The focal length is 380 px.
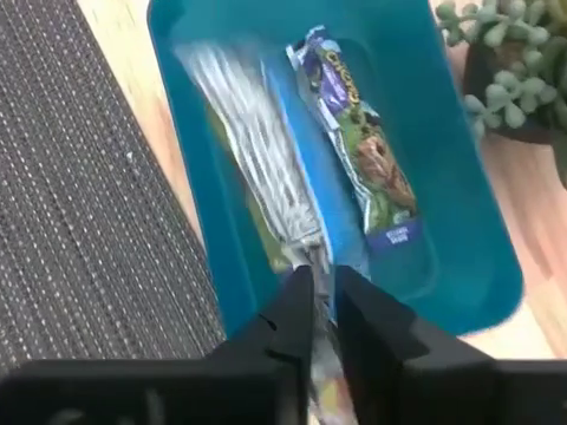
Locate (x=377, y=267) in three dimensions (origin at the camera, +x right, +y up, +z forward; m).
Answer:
(0.055, -0.032, 0.224)

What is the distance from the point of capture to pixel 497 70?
18.2 centimetres

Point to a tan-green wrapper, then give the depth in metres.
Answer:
(363, 154), 0.209 metres

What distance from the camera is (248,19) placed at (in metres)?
0.208

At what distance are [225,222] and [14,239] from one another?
0.128 m

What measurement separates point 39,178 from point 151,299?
0.099 metres

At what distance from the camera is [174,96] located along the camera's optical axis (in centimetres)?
17.6

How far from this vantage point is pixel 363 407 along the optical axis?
0.078 meters

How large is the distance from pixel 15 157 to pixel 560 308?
339mm

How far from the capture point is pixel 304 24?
0.220m

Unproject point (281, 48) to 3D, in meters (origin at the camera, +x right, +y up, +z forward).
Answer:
(-0.001, 0.095, 0.224)

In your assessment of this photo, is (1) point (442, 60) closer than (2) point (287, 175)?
Yes

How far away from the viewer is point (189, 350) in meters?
0.218

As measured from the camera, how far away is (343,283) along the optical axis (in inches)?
3.64

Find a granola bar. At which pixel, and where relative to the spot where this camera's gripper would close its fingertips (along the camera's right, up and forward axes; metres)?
[258,154], offset (-0.025, 0.050, 0.095)

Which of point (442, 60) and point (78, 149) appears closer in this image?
point (442, 60)

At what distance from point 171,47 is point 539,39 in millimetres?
169

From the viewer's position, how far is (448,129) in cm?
18.3

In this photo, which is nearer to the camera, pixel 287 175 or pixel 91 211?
pixel 287 175
